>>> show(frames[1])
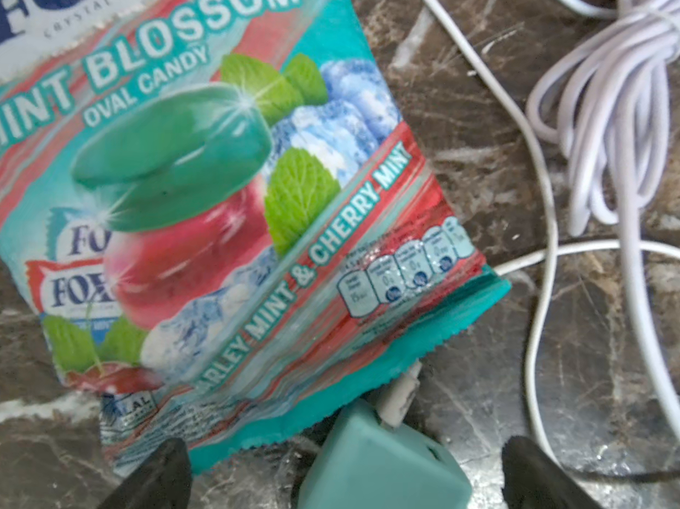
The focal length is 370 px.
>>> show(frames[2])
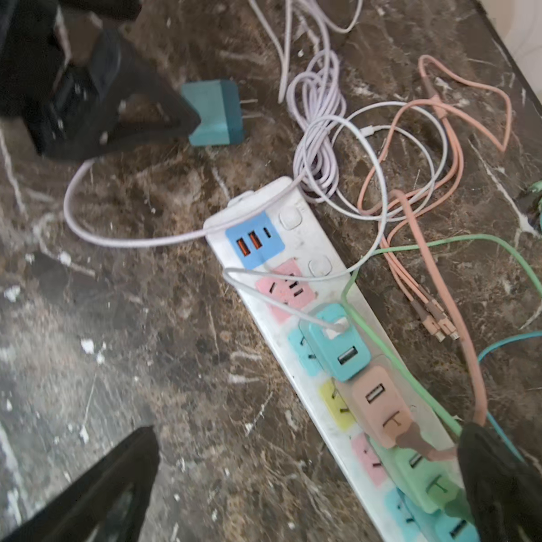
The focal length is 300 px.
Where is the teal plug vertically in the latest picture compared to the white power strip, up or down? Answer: up
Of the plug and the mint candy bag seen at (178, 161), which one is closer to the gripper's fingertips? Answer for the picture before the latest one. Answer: the plug
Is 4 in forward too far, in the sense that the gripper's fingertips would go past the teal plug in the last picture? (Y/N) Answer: N
